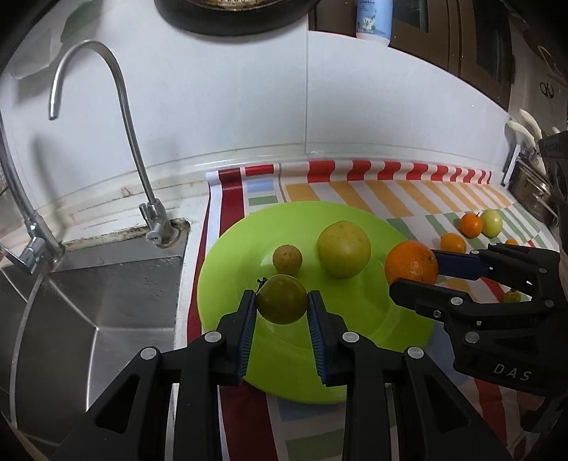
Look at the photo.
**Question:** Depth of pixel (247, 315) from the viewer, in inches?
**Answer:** 3.7 inches.

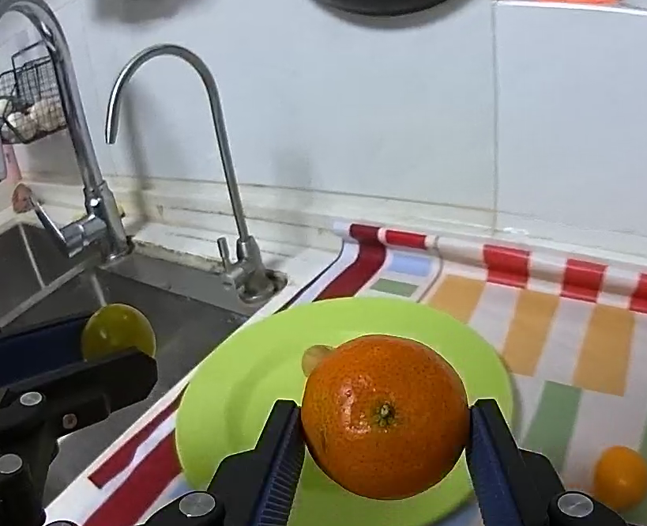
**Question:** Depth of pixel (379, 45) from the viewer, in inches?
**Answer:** 15.7 inches.

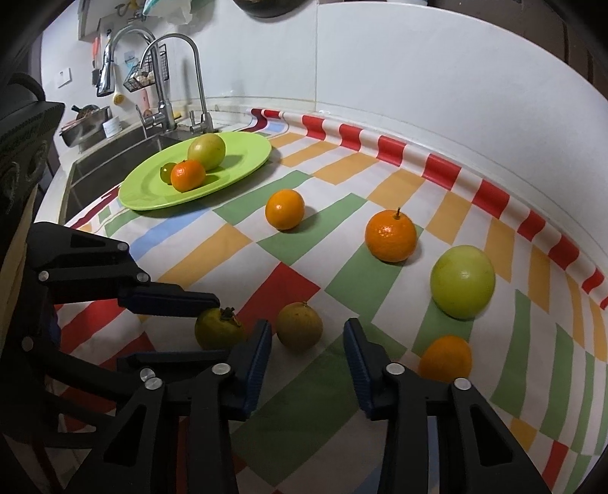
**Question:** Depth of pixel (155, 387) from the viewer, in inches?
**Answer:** 2.3 inches.

